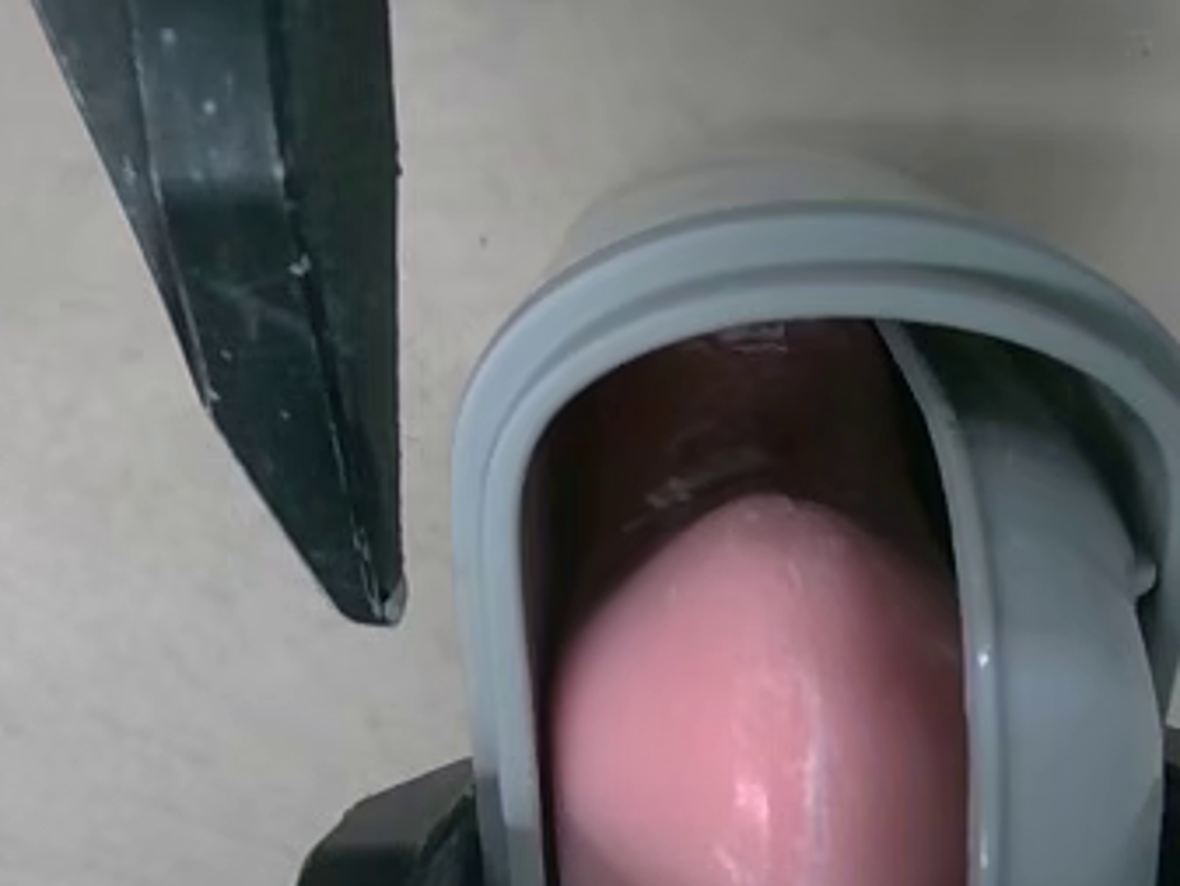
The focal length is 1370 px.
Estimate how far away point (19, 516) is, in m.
0.155
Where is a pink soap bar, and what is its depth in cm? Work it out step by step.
Pixel: (758, 705)
Endpoints: (554, 777), (964, 777)
Apparent size = 964 - 554 = 410 px
Real size: about 2.2 cm
Distance = focal length * real size / apparent size = 1370 * 2.2 / 410 = 7.4 cm
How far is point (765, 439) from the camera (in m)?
0.075
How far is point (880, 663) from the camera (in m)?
0.068
